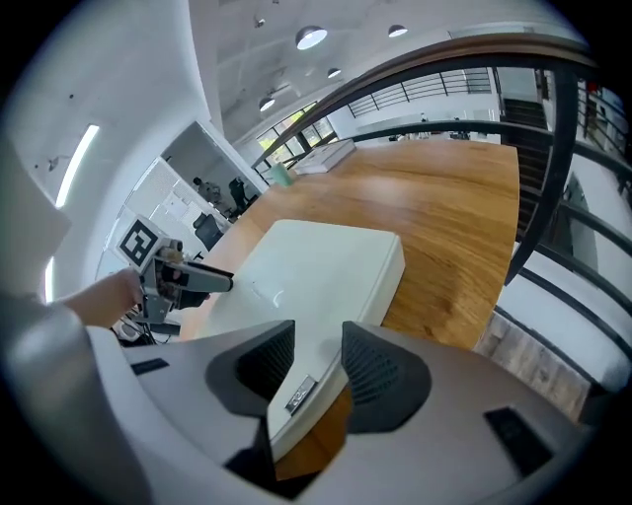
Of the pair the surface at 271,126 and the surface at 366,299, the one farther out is the surface at 271,126.
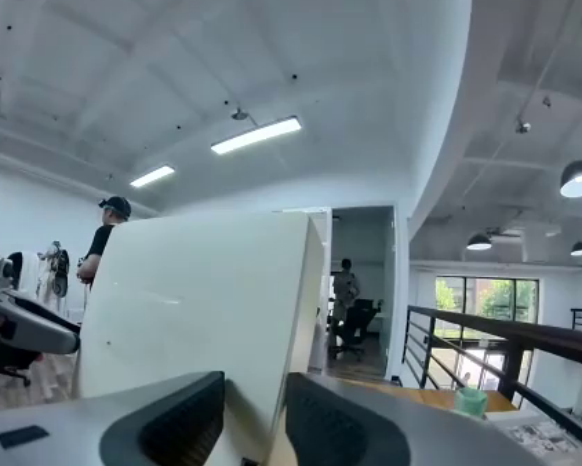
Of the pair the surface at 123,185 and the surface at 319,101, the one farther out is the surface at 123,185.
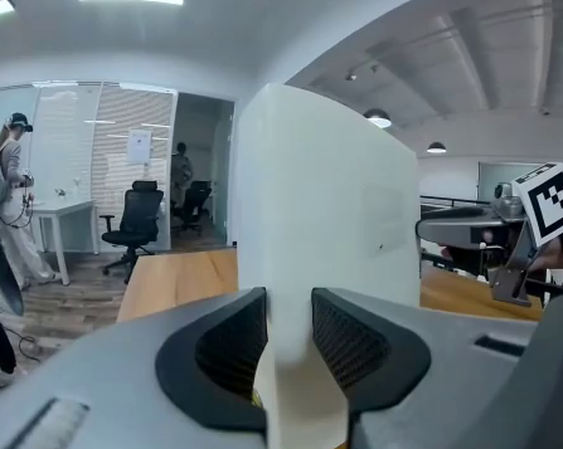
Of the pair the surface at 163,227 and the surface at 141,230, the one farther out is the surface at 163,227.
